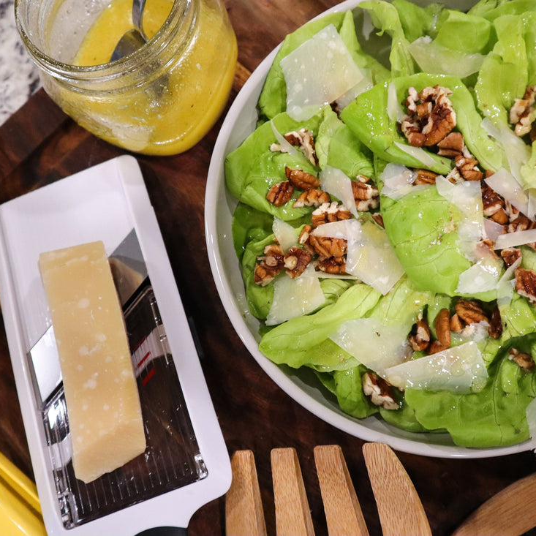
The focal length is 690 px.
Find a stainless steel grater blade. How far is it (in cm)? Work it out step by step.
Location: (158, 413)
Endpoints: (112, 512), (134, 234)
Apparent size = sqrt((134 - 112)^2 + (512 - 234)^2) = 279 px
True size ≈ 16.3 cm
Depth = focal length * true size / apparent size = 690 * 16.3 / 279 = 40.3 cm
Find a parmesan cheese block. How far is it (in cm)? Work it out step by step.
Location: (92, 359)
Endpoints: (73, 246), (112, 470)
Apparent size = sqrt((112 - 73)^2 + (470 - 246)^2) = 227 px
True size ≈ 13.0 cm
Depth = focal length * true size / apparent size = 690 * 13.0 / 227 = 39.5 cm
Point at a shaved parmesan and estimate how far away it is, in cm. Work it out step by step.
Location: (442, 371)
Endpoints: (382, 376), (485, 366)
Apparent size = sqrt((485 - 382)^2 + (376 - 366)^2) = 103 px
True size ≈ 5.2 cm
Depth = focal length * true size / apparent size = 690 * 5.2 / 103 = 34.8 cm
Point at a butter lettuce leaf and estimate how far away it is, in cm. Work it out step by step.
Location: (391, 135)
Endpoints: (344, 110), (501, 151)
Apparent size = sqrt((501 - 344)^2 + (151 - 110)^2) = 162 px
True size ≈ 8.4 cm
Depth = focal length * true size / apparent size = 690 * 8.4 / 162 = 35.8 cm
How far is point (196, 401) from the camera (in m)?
0.397
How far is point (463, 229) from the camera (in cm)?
34.3
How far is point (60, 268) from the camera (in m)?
0.403
